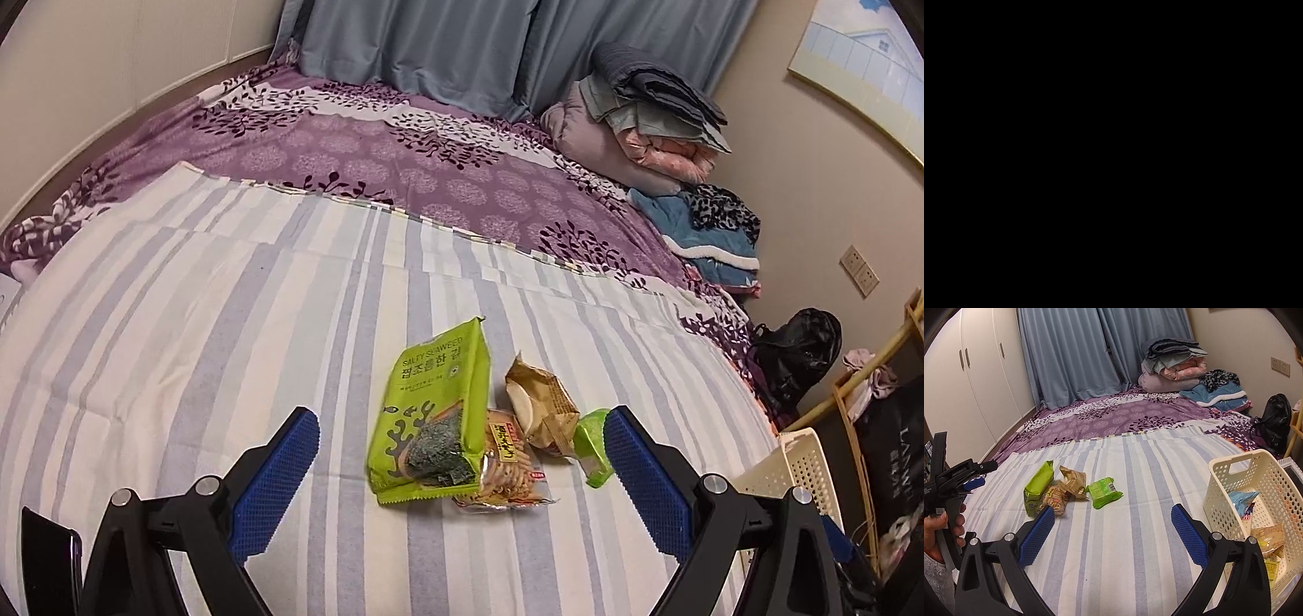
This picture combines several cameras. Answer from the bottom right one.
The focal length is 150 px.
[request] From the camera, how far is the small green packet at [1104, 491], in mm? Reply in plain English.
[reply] From the lens, the small green packet at [1104, 491] is about 319 mm away.
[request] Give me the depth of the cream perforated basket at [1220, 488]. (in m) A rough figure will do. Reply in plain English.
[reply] From the lens, the cream perforated basket at [1220, 488] is about 0.17 m away.
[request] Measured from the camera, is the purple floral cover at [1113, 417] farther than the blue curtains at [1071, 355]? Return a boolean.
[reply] false
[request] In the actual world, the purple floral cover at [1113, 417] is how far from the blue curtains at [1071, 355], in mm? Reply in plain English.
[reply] The vector from the purple floral cover at [1113, 417] to the blue curtains at [1071, 355] has a length of 907 mm.
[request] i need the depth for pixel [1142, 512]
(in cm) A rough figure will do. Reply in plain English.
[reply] The distance from the camera to pixel [1142, 512] is 28 cm.
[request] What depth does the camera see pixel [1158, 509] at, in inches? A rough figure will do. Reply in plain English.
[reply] Pixel [1158, 509] sits 11 in from the camera.
